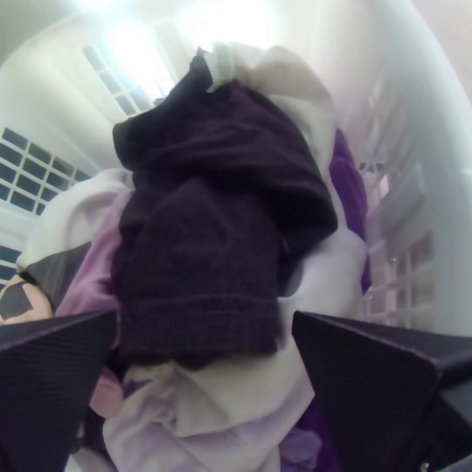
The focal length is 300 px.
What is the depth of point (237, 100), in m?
0.201
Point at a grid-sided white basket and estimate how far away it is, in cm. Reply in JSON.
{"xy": [37, 143], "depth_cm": 31.1}
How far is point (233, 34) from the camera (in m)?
0.235
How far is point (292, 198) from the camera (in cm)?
15.1
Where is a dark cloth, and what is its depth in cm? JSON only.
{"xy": [229, 213], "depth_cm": 14.9}
